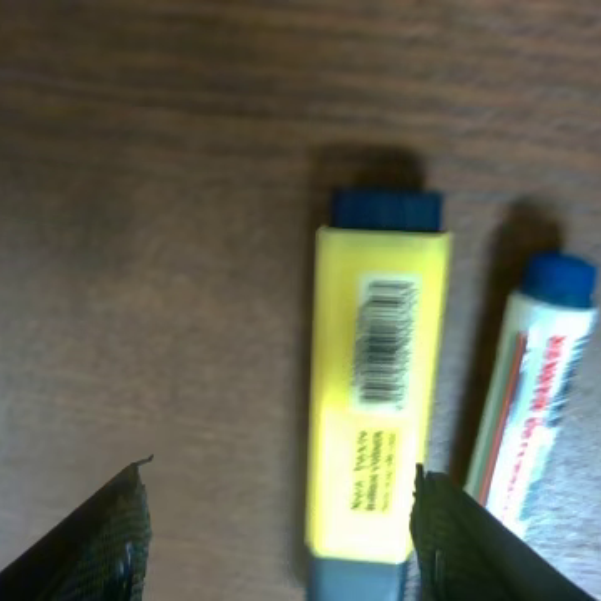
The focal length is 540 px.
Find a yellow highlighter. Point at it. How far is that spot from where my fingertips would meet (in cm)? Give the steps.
Where the fingertips would meet: pixel (282, 497), depth ≈ 9.5 cm
Yellow highlighter: pixel (383, 241), depth ≈ 10.4 cm
Forward = object depth - fingertip depth = 10.4 - 9.5 = 0.9 cm
Right of the fingertips ≈ 1.9 cm
Down from the fingertips ≈ -4.6 cm
Distance = √(forward² + right² + down²) = √(0.9² + 1.9² + (-4.6)²) = 5.1 cm
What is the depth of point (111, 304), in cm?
13.0
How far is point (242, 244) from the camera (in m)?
0.122
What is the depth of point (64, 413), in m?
0.140
